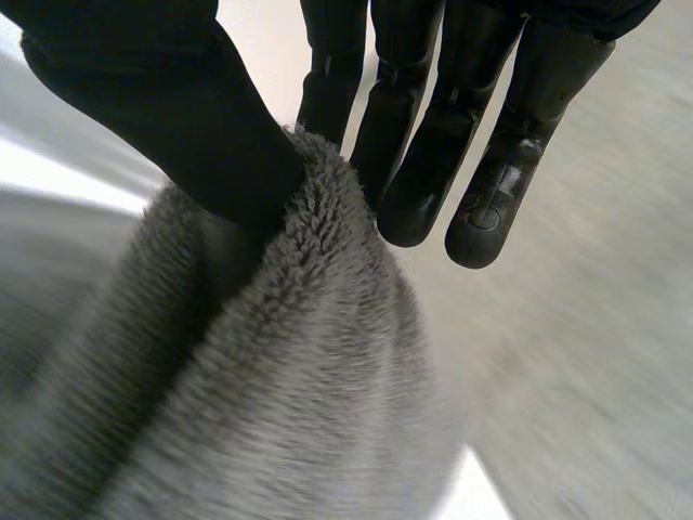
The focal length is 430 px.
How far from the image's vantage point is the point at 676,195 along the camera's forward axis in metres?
0.537

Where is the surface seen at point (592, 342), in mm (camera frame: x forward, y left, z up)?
(543, -321, -111)

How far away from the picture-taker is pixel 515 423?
1.848 feet

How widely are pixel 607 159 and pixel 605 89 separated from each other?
112mm

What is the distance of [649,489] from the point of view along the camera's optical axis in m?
0.480

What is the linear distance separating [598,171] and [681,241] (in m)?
0.136

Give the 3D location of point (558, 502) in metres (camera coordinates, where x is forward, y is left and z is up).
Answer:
(0.518, -0.264, -0.301)

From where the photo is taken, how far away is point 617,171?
578mm

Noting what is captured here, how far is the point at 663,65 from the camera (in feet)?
1.909

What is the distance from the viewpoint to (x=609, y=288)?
54.9 cm

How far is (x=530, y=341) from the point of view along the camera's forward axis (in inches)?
22.83

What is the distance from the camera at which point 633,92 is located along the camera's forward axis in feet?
1.943

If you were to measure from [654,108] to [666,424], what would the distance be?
1.334 feet

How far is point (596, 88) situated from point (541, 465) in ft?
1.745
